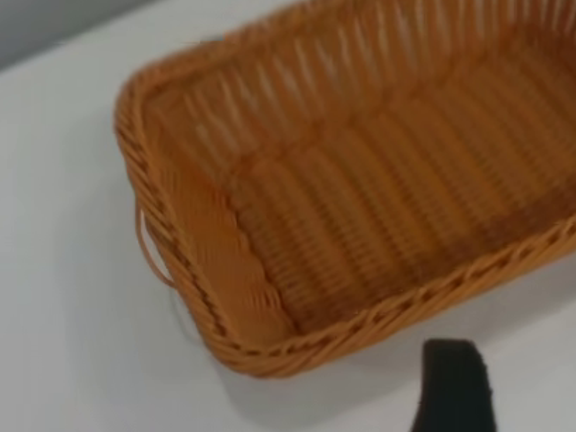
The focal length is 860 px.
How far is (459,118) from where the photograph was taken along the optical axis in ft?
1.655

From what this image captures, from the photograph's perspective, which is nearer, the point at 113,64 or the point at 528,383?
the point at 528,383

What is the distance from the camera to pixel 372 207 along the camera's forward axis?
488 mm

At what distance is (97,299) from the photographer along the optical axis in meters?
0.496

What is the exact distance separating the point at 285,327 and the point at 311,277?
0.111 feet

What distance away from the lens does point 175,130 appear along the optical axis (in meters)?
0.474

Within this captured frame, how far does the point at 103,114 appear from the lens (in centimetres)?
55.7

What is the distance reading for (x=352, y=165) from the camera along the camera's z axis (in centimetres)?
50.3

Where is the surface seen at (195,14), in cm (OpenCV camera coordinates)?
(-6.2, -13.5, 58.3)

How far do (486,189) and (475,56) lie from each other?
0.295 feet

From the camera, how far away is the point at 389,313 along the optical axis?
1.191 feet

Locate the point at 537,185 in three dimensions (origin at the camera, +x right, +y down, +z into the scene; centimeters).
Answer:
(14.0, -1.7, 47.8)

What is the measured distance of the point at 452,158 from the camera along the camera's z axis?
0.493 metres

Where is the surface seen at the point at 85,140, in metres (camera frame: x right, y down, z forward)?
(-0.126, -0.048, 0.550)

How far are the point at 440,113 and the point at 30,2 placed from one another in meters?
0.300

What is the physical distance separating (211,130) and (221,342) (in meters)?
0.165

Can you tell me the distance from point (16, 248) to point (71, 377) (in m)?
0.093

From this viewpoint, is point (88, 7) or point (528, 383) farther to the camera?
point (88, 7)

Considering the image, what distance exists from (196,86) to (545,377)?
23.8 cm

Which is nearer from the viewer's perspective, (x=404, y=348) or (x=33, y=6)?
(x=404, y=348)

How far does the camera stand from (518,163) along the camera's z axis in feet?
1.590
